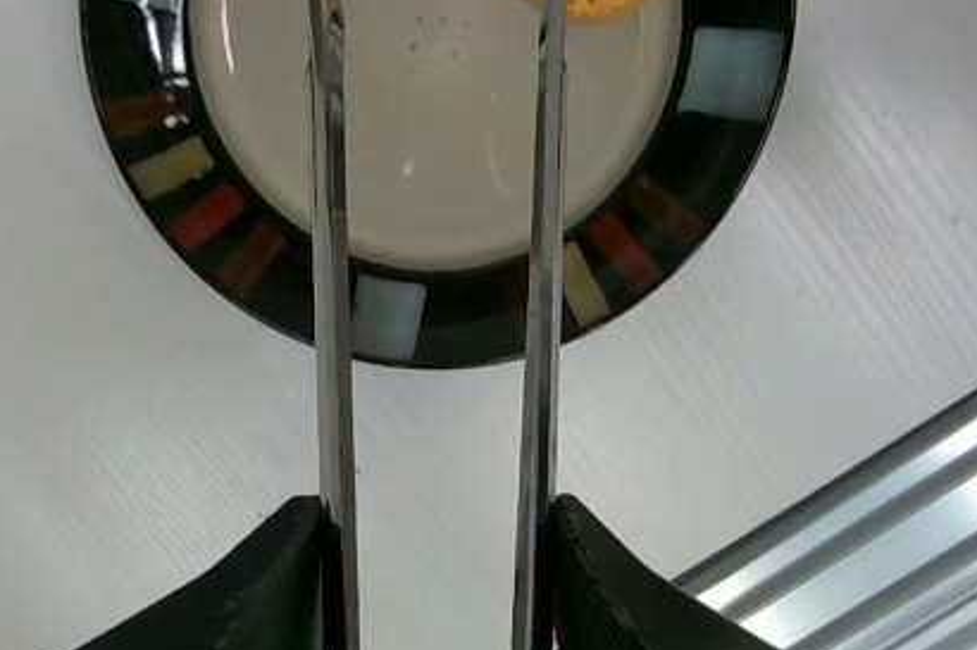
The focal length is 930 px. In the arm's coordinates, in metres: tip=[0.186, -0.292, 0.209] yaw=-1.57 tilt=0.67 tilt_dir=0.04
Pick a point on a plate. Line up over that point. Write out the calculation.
Plate: at (194, 5)
Where the gripper would land: (452, 357)
Error right in the picture ~ -0.085 m
Error up in the picture ~ 0.115 m
Picture right, in the arm's axes = (cos(yaw), sin(yaw)) = (cos(-1.57), sin(-1.57)) = (0.001, -1.000)
Picture up, in the arm's axes = (-sin(yaw), cos(yaw)) = (1.000, 0.001)
Move = error right * picture right + error up * picture up = -0.085 * (0.001, -1.000) + 0.115 * (1.000, 0.001) = (0.115, 0.085) m
New position = tip + move = (0.186, -0.292) + (0.115, 0.085) = (0.301, -0.207) m
Length of the move = sqrt(0.115**2 + 0.085**2) = 0.143 m
Already lined up (within 0.02 m)? 0.143 >= 0.02, so no
